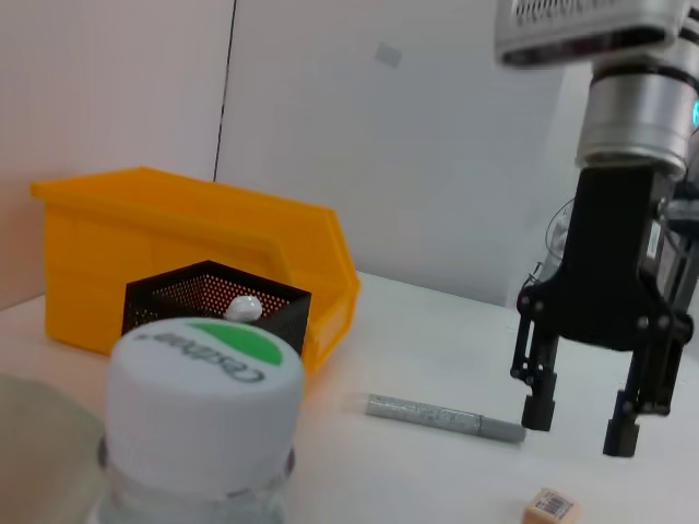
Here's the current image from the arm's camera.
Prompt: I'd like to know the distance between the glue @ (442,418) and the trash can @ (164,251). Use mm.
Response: 225 mm.

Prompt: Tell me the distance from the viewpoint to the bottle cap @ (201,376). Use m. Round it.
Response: 0.10 m.

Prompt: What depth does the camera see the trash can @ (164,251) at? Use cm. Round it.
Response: 45 cm.

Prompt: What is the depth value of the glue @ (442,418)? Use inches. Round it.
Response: 18 in.

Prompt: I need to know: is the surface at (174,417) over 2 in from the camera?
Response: Yes.

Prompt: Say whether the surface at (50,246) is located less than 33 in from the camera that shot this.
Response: Yes.

